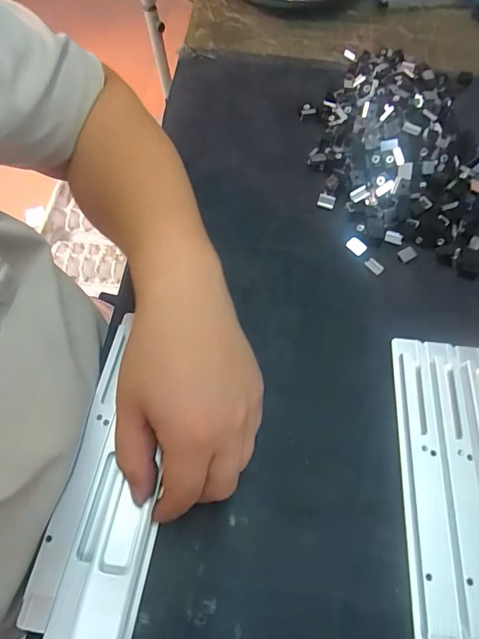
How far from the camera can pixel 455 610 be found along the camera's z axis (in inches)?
9.72

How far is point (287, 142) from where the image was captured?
0.449 m

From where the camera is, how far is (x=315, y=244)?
0.387 meters

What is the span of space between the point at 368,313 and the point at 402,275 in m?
0.056

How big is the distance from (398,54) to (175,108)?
0.980 feet

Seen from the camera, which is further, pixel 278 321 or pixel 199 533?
pixel 278 321

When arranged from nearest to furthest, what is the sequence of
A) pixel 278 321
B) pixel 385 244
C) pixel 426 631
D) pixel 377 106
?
pixel 426 631
pixel 278 321
pixel 385 244
pixel 377 106

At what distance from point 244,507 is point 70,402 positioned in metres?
0.145

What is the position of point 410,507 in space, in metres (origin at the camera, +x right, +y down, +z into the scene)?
(0.117, 0.128, 0.273)

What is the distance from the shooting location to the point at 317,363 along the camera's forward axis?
332 millimetres

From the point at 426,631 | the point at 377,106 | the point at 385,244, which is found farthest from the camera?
the point at 377,106

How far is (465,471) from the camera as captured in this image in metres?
0.283

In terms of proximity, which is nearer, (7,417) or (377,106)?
(7,417)

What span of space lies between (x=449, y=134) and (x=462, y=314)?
0.217m

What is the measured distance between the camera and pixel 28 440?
0.265 metres

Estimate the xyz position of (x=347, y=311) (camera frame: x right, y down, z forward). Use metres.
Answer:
(0.096, -0.007, 0.355)

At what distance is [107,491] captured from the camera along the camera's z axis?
28.1 centimetres

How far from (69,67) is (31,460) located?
27.5cm

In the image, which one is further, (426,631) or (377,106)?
(377,106)

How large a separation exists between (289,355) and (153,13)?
1.232 m

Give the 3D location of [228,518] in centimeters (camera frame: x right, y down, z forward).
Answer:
(-0.7, 13.7, 28.1)

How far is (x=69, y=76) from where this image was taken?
0.982 ft

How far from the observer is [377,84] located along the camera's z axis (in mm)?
456
